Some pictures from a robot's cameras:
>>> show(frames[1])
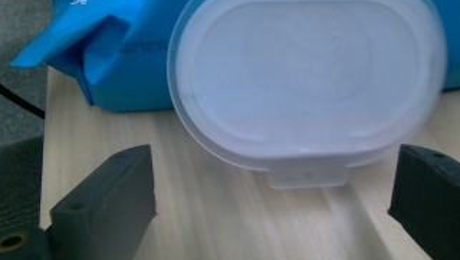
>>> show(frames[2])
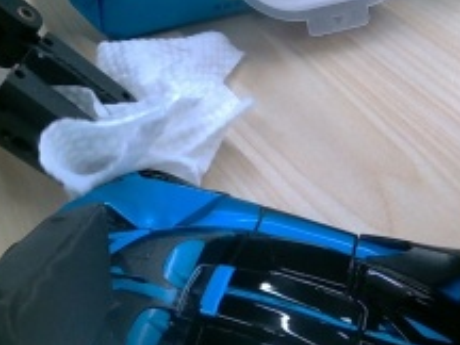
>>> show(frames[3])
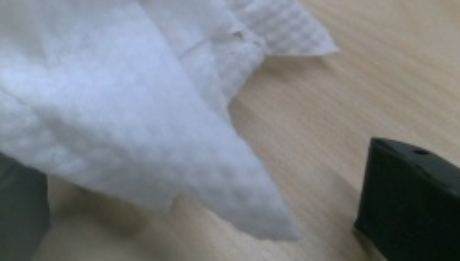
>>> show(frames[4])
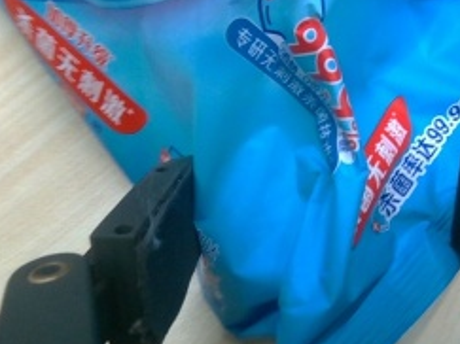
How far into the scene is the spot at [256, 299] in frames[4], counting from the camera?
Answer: ~8.8 centimetres
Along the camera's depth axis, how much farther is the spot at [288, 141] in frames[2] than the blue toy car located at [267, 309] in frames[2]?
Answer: ~7.9 centimetres
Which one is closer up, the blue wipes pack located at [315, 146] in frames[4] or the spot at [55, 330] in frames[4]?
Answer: The spot at [55, 330] in frames[4]
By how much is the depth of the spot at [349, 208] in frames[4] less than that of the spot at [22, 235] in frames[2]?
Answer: 6.4 centimetres
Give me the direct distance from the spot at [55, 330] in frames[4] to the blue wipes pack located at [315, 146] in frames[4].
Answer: ~5.6 centimetres
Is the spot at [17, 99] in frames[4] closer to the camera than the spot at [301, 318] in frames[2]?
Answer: No
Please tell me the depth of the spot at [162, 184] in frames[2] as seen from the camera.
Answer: ~12.3 centimetres
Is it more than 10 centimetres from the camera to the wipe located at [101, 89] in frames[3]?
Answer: No
